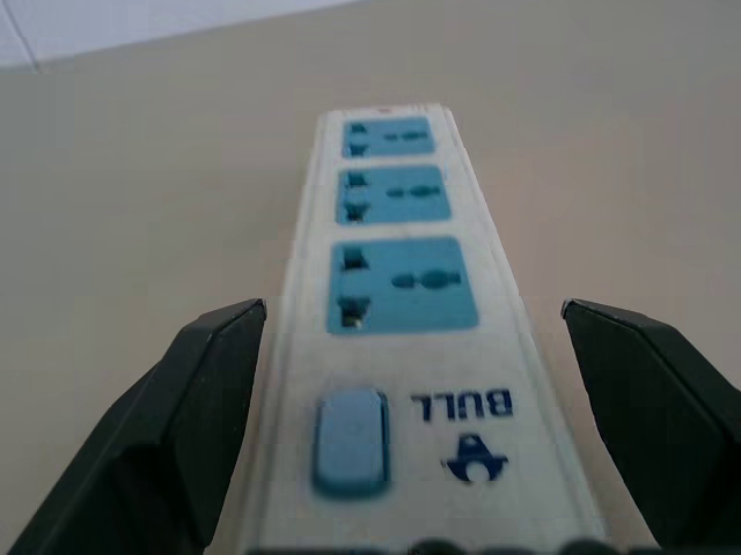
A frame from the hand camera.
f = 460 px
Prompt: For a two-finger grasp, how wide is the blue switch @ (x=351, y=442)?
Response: 1.2 centimetres

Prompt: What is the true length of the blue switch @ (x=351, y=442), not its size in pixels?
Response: 1.8 centimetres

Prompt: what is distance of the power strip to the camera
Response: 7.8 centimetres

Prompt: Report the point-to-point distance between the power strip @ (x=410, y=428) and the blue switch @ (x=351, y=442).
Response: 1.1 centimetres

